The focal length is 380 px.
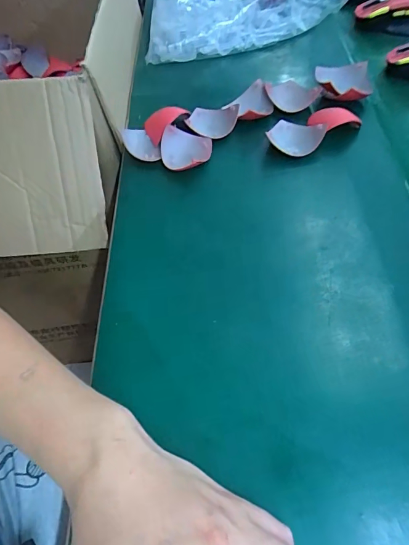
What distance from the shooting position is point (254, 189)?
40.4 cm

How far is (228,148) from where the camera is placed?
430 mm

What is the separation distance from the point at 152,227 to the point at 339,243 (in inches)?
7.10

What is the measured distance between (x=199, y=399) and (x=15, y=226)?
28.5 centimetres

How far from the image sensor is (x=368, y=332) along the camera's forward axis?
0.306m

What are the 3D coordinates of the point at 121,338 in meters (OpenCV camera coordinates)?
(-0.068, 0.054, 0.314)

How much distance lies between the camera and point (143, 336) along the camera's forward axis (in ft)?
1.030

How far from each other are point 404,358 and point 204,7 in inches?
21.18

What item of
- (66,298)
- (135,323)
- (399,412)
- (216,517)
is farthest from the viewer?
(66,298)

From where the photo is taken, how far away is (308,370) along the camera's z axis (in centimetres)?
29.5

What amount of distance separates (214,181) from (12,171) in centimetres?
21.4

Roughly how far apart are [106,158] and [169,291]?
22.0 cm

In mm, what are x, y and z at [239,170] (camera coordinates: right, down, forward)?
(38, -111, 416)

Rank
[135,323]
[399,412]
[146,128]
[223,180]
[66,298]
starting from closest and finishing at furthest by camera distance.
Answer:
1. [399,412]
2. [135,323]
3. [223,180]
4. [146,128]
5. [66,298]

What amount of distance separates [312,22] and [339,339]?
1.671ft

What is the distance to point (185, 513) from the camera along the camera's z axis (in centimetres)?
20.5

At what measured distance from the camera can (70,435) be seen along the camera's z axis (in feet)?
0.751

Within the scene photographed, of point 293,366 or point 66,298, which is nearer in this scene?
point 293,366

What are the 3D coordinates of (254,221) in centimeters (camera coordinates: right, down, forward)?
(4.8, -4.9, 37.3)

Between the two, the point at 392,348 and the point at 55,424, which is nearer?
the point at 55,424

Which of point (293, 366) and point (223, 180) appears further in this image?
point (223, 180)

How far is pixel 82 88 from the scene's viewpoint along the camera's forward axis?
1.250 ft

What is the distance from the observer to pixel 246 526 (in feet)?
0.694
